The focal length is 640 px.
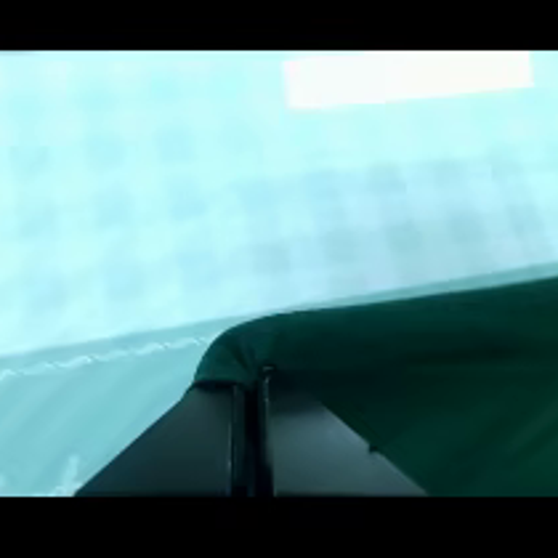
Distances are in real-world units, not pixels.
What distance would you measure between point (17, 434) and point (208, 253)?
0.835 feet

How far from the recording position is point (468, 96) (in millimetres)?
804

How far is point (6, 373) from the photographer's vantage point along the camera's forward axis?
0.591 meters

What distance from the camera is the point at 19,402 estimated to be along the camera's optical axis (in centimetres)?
58.6

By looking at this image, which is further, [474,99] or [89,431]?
[474,99]

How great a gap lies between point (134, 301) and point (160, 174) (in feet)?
0.495

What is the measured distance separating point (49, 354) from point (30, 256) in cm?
10.6

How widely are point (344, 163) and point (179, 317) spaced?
26.5cm

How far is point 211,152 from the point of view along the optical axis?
28.21 inches

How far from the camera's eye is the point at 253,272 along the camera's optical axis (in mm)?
671

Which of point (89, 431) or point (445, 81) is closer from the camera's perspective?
point (89, 431)

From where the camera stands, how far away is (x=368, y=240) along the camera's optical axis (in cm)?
70.7

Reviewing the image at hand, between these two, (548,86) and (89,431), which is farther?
(548,86)

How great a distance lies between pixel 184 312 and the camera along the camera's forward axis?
0.642 m

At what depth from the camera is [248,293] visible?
66.1 cm

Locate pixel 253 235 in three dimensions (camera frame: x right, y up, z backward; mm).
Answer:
(-27, 47, -687)

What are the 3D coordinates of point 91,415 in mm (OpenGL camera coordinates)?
(-175, -128, -590)

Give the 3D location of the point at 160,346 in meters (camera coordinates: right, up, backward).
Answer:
(-0.116, -0.067, -0.624)

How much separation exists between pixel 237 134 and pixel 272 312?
0.711 feet

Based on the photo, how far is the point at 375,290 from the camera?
686 mm

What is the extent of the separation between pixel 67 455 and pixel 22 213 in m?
0.252
